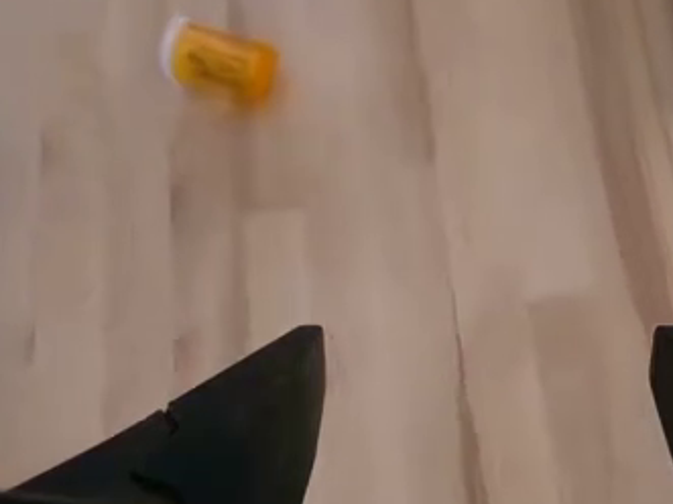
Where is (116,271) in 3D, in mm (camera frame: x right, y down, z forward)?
(-145, 13, 471)

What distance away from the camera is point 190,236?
46.8 centimetres

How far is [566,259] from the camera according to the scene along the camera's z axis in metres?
0.42

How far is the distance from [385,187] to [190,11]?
0.21m

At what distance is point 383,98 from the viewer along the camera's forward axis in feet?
1.54

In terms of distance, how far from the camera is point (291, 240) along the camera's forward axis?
45.5 cm

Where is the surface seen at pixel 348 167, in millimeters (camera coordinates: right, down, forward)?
(10, -59, 461)

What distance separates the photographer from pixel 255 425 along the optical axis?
0.251 ft

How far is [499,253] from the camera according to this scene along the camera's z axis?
429 millimetres

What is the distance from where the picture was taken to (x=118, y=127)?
1.633 ft

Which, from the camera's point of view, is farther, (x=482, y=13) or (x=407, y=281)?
(x=482, y=13)

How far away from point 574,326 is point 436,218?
0.378ft

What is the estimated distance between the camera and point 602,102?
1.451ft

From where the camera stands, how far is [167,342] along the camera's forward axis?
0.45 metres

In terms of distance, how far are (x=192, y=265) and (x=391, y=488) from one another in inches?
7.71

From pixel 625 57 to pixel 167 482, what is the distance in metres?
0.47

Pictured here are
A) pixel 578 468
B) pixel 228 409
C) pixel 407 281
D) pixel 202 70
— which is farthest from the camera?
pixel 202 70

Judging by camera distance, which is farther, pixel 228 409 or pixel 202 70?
pixel 202 70

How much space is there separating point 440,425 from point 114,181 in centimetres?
28.0

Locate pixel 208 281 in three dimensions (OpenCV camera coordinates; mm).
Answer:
(-83, 19, 458)

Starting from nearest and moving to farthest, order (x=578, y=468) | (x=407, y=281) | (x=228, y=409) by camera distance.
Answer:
(x=228, y=409), (x=578, y=468), (x=407, y=281)

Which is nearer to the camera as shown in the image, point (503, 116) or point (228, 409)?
point (228, 409)

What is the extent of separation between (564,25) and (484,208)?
0.15 metres
